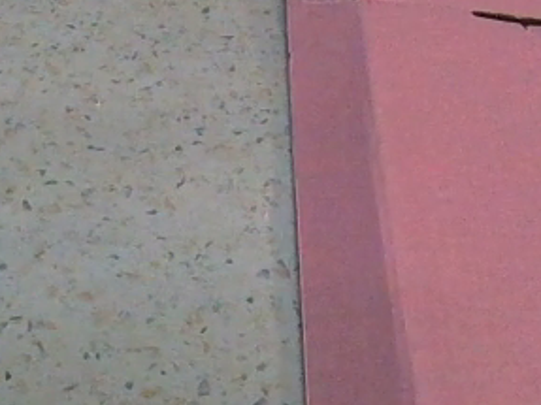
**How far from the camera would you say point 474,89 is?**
about 270 mm

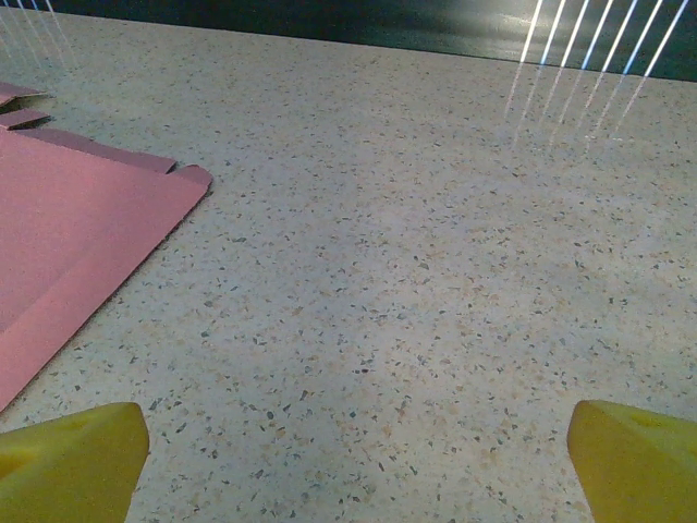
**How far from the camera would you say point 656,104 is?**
about 351 mm

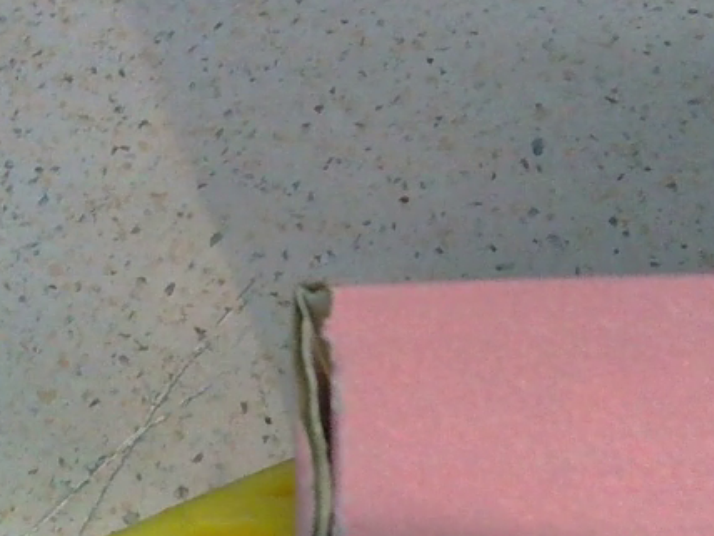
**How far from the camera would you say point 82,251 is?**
about 182 mm

